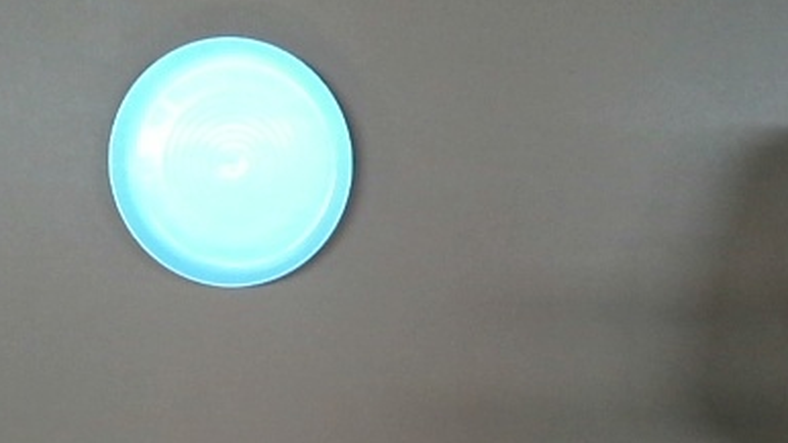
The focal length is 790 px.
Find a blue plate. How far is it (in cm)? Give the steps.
Location: (229, 141)
Edge pixels: (230, 37), (230, 286)
Size in the image = 286 - 37 = 249 px
Physical size ≈ 18.5 cm
Distance = focal length * physical size / size in the image = 790 * 18.5 / 249 = 58.7 cm
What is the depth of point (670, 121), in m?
0.593
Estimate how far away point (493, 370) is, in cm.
63.1
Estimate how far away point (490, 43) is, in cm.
58.9
